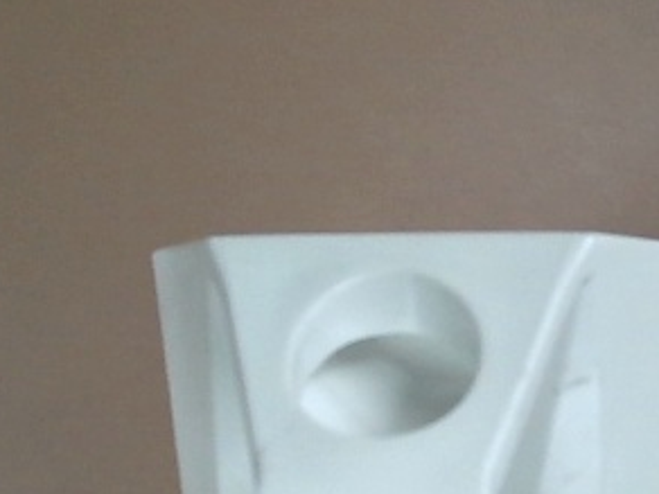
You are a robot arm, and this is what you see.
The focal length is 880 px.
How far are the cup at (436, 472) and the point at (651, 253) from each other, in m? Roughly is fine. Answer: Approximately 0.04 metres.
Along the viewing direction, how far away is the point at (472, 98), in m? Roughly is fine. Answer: Roughly 0.55 metres from the viewpoint.
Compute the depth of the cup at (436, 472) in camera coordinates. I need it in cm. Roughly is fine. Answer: Around 9 centimetres.
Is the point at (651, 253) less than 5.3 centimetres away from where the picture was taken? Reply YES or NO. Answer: NO
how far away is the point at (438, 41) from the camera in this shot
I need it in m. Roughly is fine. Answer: Around 0.56 metres.
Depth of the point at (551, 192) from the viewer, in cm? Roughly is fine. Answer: Roughly 54 centimetres from the viewpoint.
